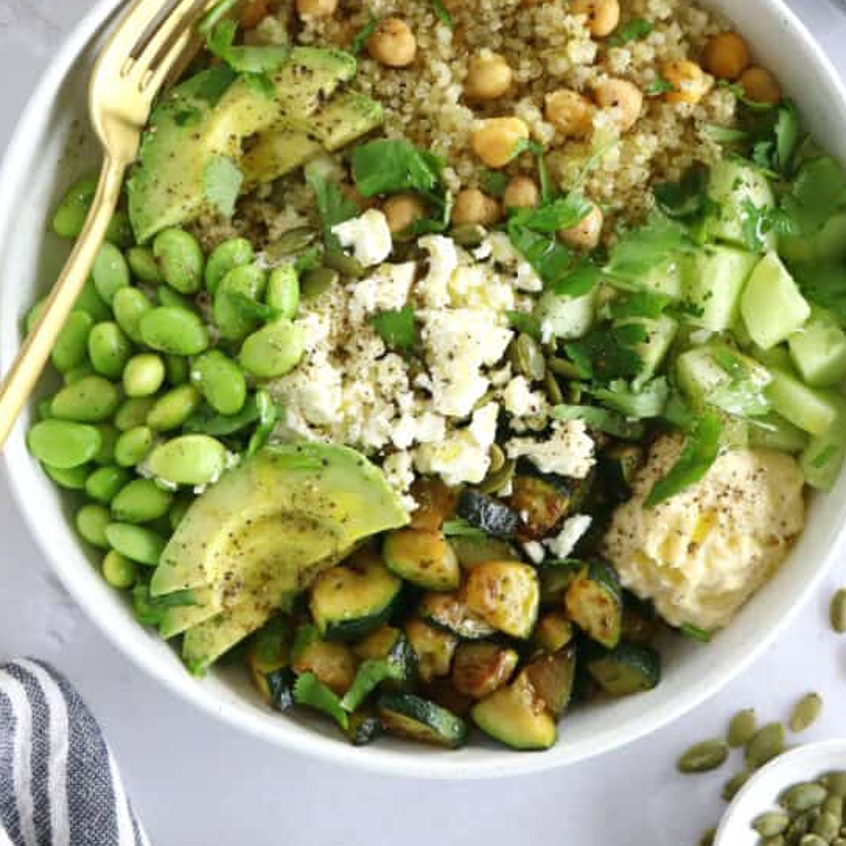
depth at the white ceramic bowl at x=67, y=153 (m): 0.611
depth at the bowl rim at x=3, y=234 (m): 0.590
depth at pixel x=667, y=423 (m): 0.605
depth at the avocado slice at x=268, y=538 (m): 0.591
